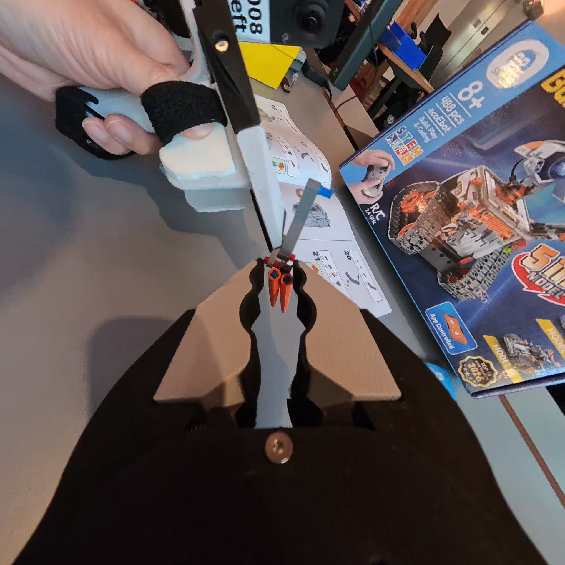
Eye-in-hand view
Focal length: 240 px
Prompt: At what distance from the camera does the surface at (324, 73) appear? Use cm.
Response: Around 52.1 cm

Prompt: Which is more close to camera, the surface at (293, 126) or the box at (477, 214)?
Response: The box at (477, 214)

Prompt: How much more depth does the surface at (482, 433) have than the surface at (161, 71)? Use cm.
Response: Around 15.0 cm

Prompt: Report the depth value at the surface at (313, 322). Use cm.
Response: Around 9.0 cm

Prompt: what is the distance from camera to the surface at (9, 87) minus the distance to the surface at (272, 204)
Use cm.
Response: Around 3.9 cm

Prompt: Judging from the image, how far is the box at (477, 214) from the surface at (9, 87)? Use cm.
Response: Around 41.7 cm

